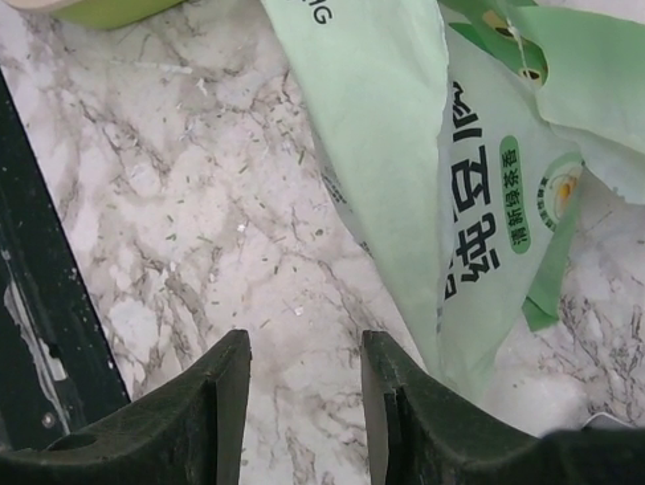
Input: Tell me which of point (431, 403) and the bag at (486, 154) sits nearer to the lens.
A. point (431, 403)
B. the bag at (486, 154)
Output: A
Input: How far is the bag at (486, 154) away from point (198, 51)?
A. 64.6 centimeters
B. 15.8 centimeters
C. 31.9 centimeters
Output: C
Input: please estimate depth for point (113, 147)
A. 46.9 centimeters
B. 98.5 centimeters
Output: A
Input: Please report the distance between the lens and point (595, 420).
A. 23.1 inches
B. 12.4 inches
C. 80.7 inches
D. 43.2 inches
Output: B
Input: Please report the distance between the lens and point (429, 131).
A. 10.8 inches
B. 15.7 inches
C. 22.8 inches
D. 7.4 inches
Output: D
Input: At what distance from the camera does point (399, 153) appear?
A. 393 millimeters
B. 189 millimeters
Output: B
